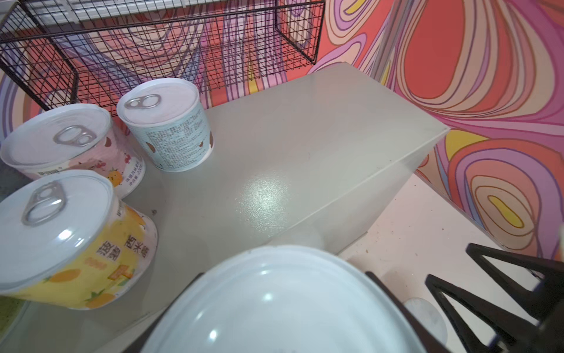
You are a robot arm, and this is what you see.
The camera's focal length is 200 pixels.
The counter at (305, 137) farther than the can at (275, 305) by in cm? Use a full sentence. The counter at (305, 137) is farther from the camera than the can at (275, 305) by 19.0 cm.
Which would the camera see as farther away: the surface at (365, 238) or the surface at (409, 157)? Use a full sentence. Between the surface at (365, 238) and the surface at (409, 157), the more distant from the lens is the surface at (365, 238).
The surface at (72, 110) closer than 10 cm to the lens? no
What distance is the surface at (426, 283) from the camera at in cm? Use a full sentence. The surface at (426, 283) has a depth from the camera of 22.0 cm.
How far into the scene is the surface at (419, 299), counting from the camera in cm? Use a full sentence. The distance from the camera to the surface at (419, 299) is 37.8 cm.
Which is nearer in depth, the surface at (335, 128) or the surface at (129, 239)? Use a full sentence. In this photo, of the surface at (335, 128) and the surface at (129, 239), the one closer to the camera is the surface at (129, 239).
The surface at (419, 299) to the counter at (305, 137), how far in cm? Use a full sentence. From the surface at (419, 299) to the counter at (305, 137) it is 37.7 cm.
